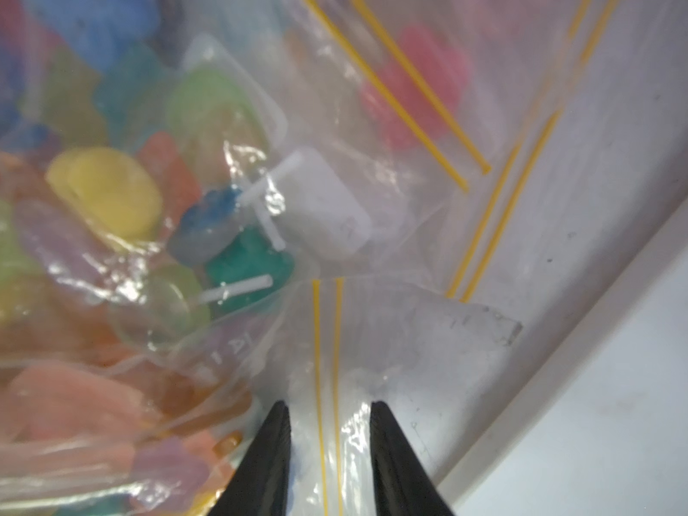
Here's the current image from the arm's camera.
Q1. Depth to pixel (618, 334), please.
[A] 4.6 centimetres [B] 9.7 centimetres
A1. [B] 9.7 centimetres

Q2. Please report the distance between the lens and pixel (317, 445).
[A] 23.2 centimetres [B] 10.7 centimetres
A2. [B] 10.7 centimetres

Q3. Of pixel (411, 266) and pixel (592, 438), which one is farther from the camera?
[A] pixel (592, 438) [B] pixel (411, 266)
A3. [A] pixel (592, 438)

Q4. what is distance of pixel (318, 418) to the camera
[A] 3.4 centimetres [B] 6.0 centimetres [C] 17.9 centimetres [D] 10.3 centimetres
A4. [D] 10.3 centimetres

